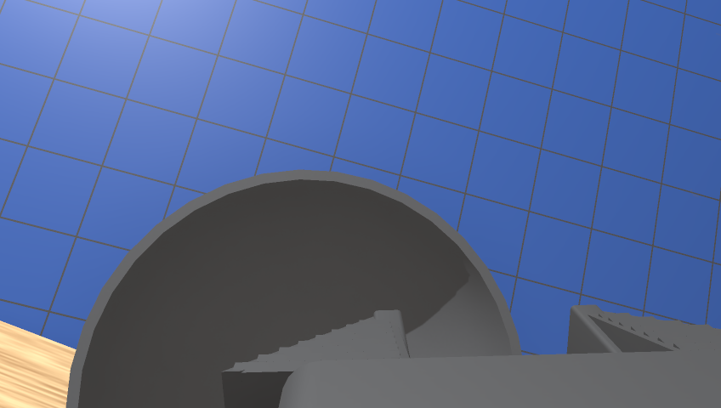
- How far does the camera sit from the bowl @ <279, 287>? Report lengths in centimetres. Tell me briefly.
- Somewhere near 17.9 cm.
- Check which of pixel <309, 265> and pixel <602, 64> is farther from the camera. Answer in a sentence.
- That would be pixel <602, 64>.
- Where along the depth axis is pixel <144, 299>, counting from the camera? Report lengths in centimetres. Tell me briefly.
- 15.9 cm from the camera.
- What's the depth to pixel <439, 164>? Report lengths in centimetres. Answer in a sentence.
- I'd estimate 20.0 cm.
